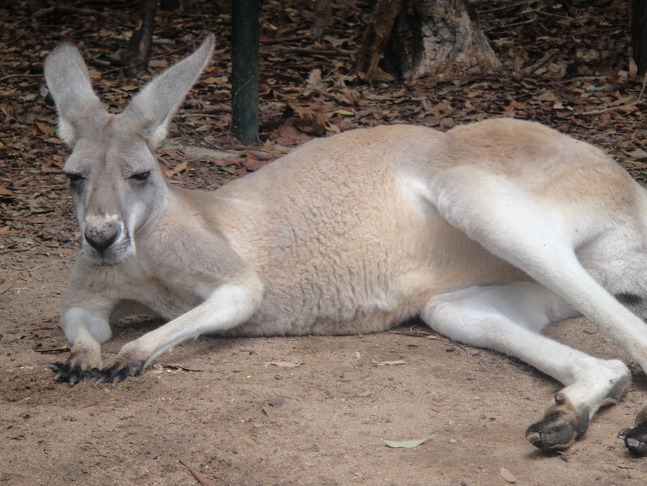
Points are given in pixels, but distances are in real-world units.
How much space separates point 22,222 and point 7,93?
2.81 metres

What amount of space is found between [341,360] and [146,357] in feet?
2.97

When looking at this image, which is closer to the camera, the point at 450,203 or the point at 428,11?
the point at 450,203

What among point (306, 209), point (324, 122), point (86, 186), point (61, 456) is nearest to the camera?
point (61, 456)

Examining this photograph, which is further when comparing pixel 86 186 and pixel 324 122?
pixel 324 122

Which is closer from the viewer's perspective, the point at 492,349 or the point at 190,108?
the point at 492,349

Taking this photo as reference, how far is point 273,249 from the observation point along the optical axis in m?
3.89

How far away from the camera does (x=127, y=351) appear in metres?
3.23

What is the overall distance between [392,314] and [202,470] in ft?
5.40

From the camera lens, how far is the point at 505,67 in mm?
8023

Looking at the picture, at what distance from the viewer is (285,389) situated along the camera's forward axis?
317 cm

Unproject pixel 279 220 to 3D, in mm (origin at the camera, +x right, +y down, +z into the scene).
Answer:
(-231, -117, 3957)

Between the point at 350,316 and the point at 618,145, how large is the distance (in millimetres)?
3571

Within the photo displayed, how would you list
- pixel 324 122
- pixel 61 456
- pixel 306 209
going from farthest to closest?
pixel 324 122, pixel 306 209, pixel 61 456

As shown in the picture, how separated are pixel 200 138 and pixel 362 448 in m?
4.48

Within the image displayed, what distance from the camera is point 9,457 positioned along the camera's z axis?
8.45 ft

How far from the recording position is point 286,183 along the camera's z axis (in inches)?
161

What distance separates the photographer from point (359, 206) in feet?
12.9

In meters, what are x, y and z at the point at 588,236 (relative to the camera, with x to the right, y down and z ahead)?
(1.29, -0.03, 3.67)

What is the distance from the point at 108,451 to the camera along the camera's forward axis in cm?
262

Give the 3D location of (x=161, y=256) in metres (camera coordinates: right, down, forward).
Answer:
(-0.77, 0.06, 3.59)

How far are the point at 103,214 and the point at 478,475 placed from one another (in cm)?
184

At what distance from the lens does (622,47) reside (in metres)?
8.44
